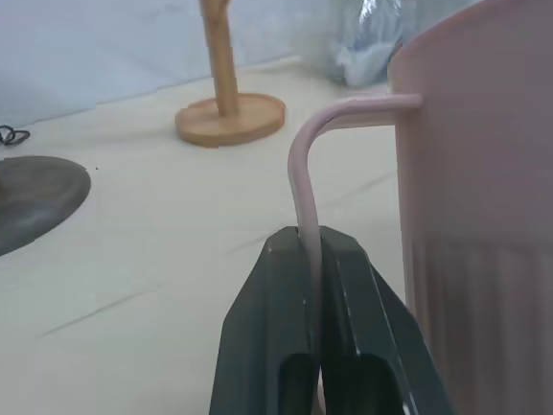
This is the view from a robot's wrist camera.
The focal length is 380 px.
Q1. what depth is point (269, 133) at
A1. 422 mm

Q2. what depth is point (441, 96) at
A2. 83 mm

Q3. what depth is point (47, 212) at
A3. 306 mm

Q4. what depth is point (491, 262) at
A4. 79 mm

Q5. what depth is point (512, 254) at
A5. 76 mm

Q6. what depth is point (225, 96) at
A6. 428 mm

